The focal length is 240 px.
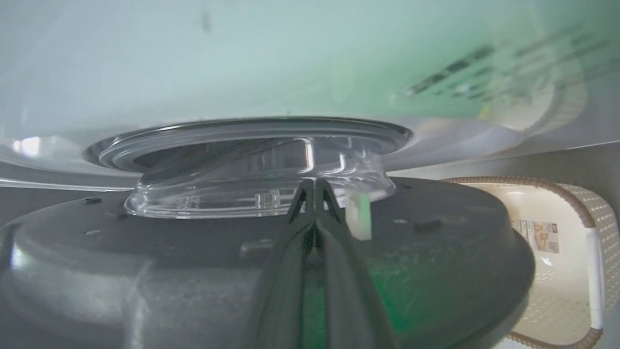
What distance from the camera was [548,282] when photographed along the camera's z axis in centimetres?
39.7

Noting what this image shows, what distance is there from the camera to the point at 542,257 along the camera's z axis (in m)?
0.406

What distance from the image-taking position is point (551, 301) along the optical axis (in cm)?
36.9

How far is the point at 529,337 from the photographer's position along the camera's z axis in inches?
12.45

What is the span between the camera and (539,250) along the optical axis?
1.345 feet
